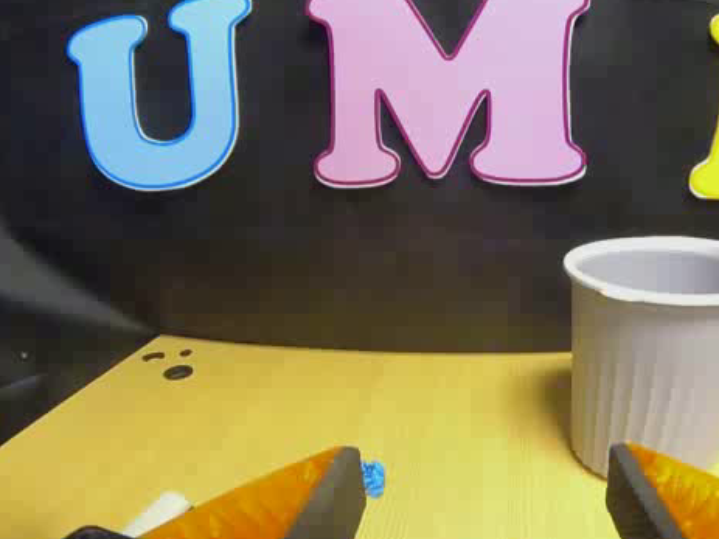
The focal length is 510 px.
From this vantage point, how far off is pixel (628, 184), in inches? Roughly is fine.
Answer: 26 in.
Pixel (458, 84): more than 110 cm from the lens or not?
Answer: No.
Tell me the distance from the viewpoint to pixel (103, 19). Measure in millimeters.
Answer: 694 mm.
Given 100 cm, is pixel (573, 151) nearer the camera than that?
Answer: Yes.
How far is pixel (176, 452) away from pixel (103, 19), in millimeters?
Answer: 790 mm.
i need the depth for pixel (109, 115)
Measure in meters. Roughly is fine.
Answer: 0.75 m.
